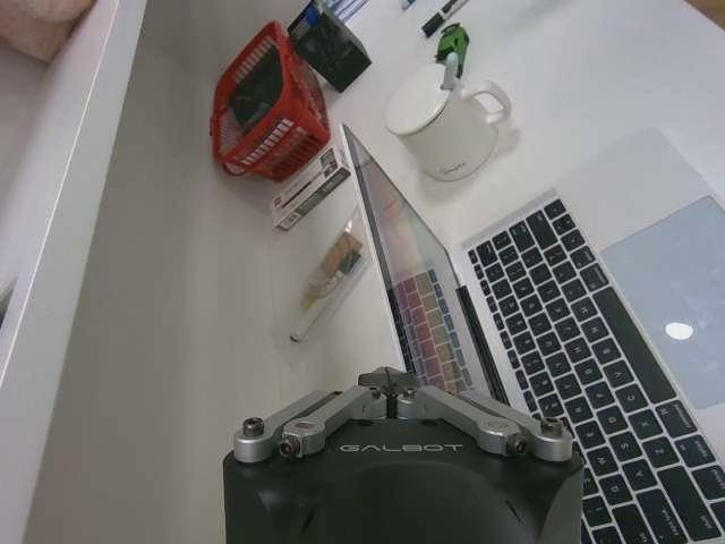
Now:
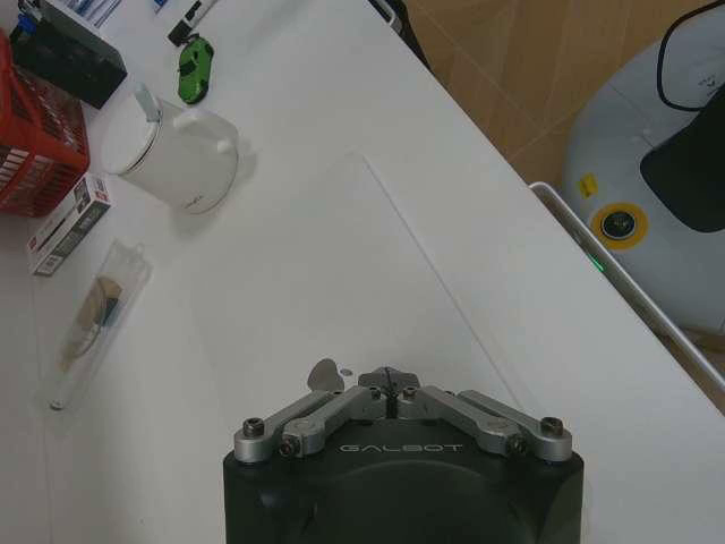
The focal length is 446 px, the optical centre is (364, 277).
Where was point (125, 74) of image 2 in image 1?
[369, 62]
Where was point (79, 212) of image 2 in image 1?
[326, 176]
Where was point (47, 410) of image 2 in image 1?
[285, 340]
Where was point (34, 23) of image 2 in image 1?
[317, 16]
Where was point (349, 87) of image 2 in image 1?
[635, 67]
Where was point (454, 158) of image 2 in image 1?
out of view
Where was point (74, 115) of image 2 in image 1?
[319, 97]
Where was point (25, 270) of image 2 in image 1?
[268, 223]
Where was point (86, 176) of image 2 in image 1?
[333, 146]
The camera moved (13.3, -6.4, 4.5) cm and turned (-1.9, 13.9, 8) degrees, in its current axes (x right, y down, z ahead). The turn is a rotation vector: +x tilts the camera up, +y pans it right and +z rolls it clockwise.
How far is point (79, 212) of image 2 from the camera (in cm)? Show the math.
Match in image 1: (326, 176)
Lens distortion: small
Corrected for the turn = (326, 176) rotated by (1.9, -13.9, -8) degrees = (196, 169)
Parallax in x = 196 - 79 = 117 px
Pixels from centre = 196 - 364 = -168 px
Depth = (focal length * move right - pixels from centre * move ahead) / parallax = (446 * 13.3 - (-168) * 4.5) / 117 = (5931.8 - (-756)) / 117 = 6687.8 / 117 = 57.2 cm
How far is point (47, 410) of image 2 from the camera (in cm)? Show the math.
Match in image 1: (285, 340)
Lens distortion: small
Corrected for the turn = (285, 340) rotated by (1.9, -13.9, -8) degrees = (177, 348)
Parallax in x = 177 - 47 = 130 px
Pixels from centre = 177 - 364 = -187 px
Depth = (focal length * move right - pixels from centre * move ahead) / parallax = (446 * 13.3 - (-187) * 4.5) / 130 = (5931.8 - (-841.5)) / 130 = 6773.3 / 130 = 52.1 cm
